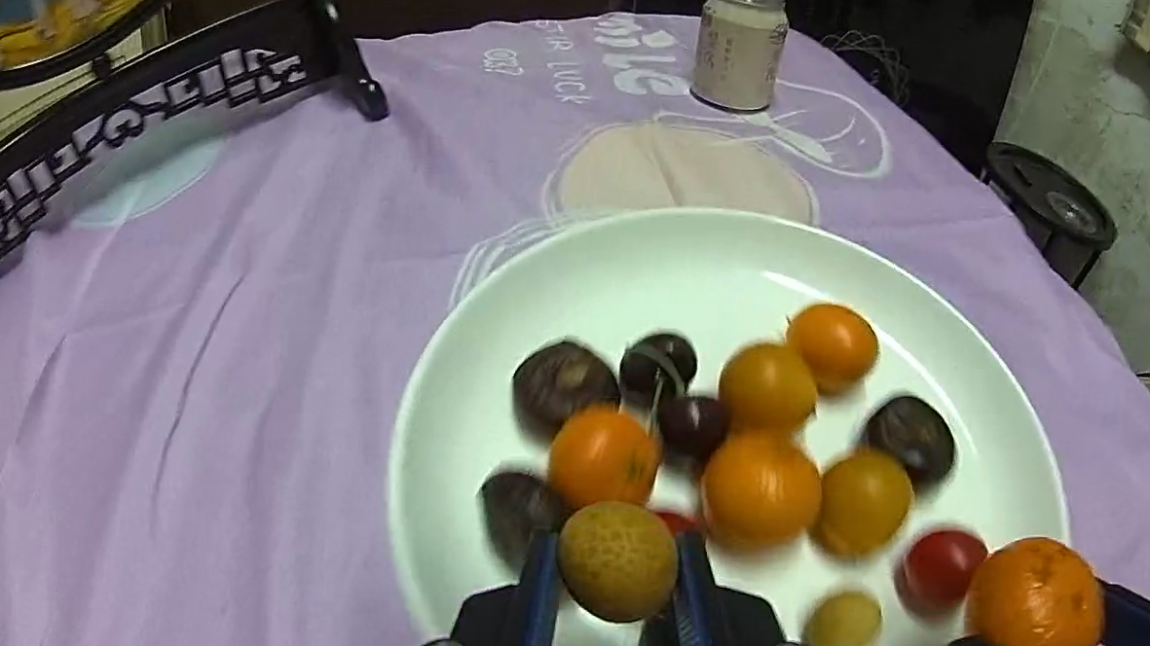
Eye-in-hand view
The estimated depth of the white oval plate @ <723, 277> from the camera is 271 mm.
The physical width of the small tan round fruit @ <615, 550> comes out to 23 mm.
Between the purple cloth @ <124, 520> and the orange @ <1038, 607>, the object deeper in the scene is the purple cloth.
